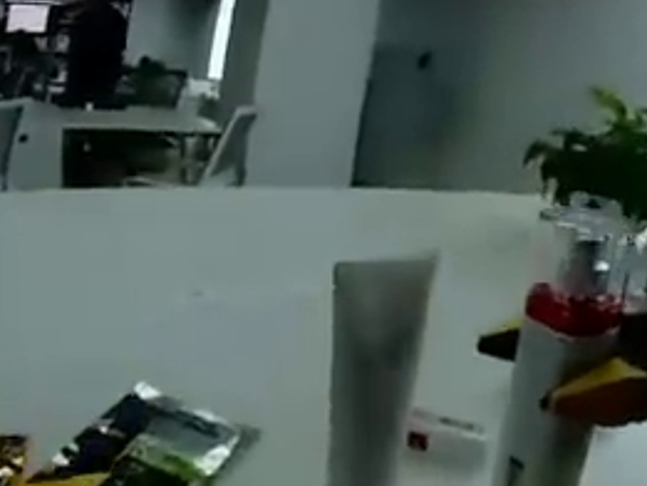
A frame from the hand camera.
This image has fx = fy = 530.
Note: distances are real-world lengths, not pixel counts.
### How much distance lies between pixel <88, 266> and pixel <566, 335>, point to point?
630 millimetres

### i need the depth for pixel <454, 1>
3376 millimetres

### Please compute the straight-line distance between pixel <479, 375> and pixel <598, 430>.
134 millimetres

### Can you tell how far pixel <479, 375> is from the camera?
499 millimetres

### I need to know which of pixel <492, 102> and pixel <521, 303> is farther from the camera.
pixel <492, 102>

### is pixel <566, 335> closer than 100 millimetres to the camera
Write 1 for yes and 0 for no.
0

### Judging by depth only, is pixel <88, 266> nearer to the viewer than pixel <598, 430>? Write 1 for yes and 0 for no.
0

